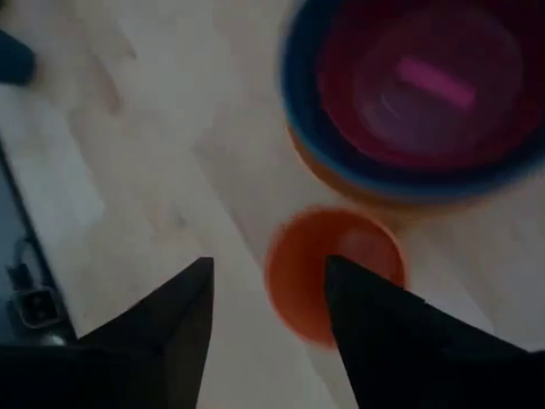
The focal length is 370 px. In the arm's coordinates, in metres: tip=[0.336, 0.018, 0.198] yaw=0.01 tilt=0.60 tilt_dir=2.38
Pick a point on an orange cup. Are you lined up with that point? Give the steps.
Orange cup: at (342, 238)
Going straight down, the gripper lands at: (357, 241)
Offset right in the picture ≈ -0.011 m
Offset up in the picture ≈ 0.002 m
Picture right, in the arm's axes = (cos(yaw), sin(yaw)) = (cos(0.01), sin(0.01)) = (1.000, 0.010)
Picture up, in the arm's axes = (-sin(yaw), cos(yaw)) = (-0.010, 1.000)
Move = offset right × picture right + offset up × picture up = -0.011 × (1.000, 0.010) + 0.002 × (-0.010, 1.000) = (-0.011, 0.002) m
Goal = tip + move = (0.336, 0.018) + (-0.011, 0.002) = (0.325, 0.020) m
Distance to move = √((-0.011)² + 0.002²) = 0.011 m
Lined up (within 0.02 m)? 0.011 < 0.02, so yes
